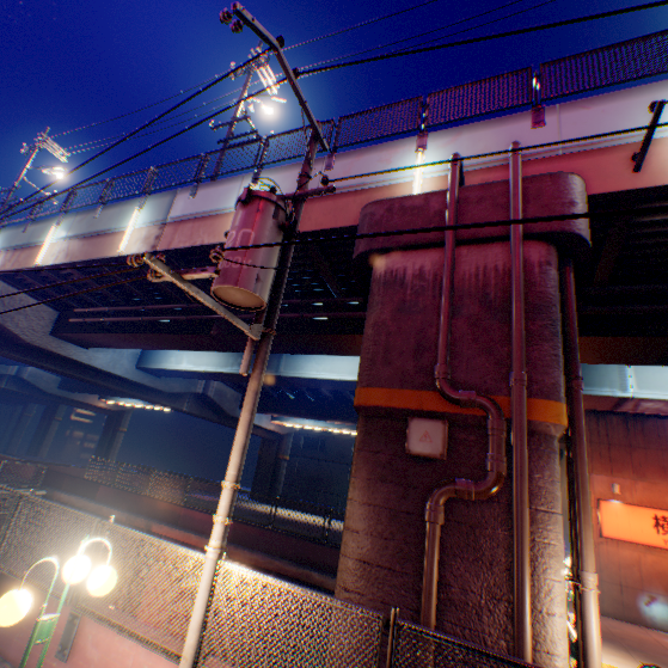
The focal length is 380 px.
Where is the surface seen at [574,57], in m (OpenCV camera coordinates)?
(5.33, -6.17, 8.72)

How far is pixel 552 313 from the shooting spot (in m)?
6.31

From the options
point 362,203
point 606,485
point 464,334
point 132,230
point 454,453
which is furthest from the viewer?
point 606,485

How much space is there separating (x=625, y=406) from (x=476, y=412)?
481 inches

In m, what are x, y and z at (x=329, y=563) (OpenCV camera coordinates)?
(-0.23, 8.70, 14.68)

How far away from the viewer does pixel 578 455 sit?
5.78 m

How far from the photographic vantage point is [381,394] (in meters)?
6.71

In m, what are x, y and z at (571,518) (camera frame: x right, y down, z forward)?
(3.56, 2.76, 5.99)

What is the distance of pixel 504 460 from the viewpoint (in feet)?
18.0

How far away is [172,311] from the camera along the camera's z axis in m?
15.9

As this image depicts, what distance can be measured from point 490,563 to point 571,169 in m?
7.39

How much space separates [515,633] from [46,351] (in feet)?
74.4

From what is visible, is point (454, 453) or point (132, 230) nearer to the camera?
point (454, 453)

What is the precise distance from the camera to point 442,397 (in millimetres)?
6130

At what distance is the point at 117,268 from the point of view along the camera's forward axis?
14.3m

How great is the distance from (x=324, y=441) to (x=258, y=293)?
49162 mm

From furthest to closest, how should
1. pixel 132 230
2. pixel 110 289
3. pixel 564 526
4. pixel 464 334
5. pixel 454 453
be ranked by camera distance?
pixel 564 526 > pixel 110 289 > pixel 132 230 > pixel 464 334 > pixel 454 453

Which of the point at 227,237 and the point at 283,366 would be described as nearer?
the point at 227,237

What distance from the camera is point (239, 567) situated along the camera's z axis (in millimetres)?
4776

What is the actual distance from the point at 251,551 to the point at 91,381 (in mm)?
14491

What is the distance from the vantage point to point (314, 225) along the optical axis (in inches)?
391

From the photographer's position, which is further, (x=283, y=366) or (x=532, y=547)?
(x=283, y=366)

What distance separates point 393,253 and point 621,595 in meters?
19.7
